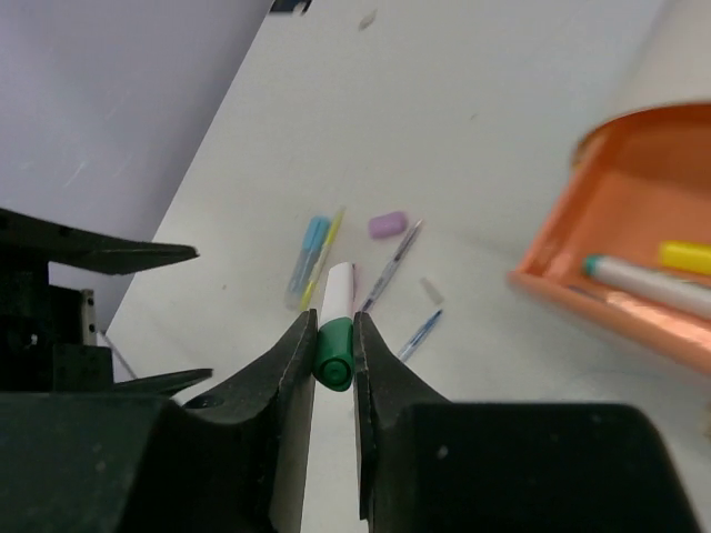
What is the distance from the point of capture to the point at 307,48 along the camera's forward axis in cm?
69.0

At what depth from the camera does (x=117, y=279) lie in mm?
826

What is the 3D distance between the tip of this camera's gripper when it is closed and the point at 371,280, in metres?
0.347

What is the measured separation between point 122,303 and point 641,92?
0.837 m

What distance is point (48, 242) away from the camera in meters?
0.265

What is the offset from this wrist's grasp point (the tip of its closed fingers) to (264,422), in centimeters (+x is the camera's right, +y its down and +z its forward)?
(-0.6, 0.5, -8.8)

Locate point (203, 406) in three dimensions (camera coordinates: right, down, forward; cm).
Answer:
(-2.5, 2.2, 7.2)

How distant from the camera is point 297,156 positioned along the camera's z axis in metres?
0.629

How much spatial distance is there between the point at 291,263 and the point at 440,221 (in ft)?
0.690

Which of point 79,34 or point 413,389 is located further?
point 79,34

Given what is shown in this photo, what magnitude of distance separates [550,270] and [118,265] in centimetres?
28.3

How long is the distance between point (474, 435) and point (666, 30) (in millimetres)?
228

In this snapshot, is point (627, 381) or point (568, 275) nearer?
point (568, 275)

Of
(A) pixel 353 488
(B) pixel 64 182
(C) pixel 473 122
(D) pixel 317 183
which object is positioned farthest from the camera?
(B) pixel 64 182

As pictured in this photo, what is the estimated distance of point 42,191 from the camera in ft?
2.275

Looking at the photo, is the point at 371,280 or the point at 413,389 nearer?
the point at 413,389

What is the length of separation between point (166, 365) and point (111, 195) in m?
0.328

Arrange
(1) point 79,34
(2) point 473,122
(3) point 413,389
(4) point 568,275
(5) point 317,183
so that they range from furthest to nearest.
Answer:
(1) point 79,34 > (5) point 317,183 > (2) point 473,122 > (4) point 568,275 > (3) point 413,389

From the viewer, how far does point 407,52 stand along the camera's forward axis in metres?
0.563

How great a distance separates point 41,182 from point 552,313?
764 mm

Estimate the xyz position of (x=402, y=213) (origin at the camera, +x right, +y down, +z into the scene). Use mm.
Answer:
(53, -67, 493)

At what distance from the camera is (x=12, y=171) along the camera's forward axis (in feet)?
2.156

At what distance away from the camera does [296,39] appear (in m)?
0.713

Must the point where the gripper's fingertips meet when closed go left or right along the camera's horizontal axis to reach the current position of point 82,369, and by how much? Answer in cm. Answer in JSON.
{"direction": "left", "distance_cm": 17.6}

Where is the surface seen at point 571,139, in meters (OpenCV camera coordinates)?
(0.206, -0.128, 0.411)

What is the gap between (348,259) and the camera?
0.522m

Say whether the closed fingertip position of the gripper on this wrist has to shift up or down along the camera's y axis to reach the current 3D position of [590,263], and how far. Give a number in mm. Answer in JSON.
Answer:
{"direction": "up", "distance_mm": 21}
